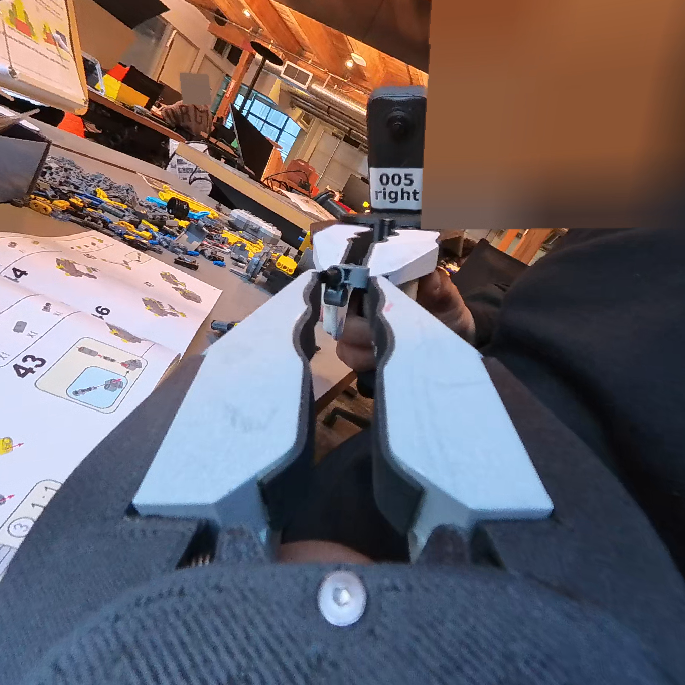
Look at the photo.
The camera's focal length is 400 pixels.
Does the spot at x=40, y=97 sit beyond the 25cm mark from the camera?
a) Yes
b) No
a) Yes
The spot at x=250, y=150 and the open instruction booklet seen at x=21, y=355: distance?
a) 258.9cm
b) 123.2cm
b) 123.2cm
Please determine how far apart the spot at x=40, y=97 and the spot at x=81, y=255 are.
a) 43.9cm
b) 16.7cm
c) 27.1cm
a) 43.9cm
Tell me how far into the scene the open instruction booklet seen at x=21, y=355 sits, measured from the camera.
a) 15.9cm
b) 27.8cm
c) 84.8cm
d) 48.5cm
a) 15.9cm
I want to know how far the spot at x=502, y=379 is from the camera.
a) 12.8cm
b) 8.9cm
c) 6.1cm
b) 8.9cm
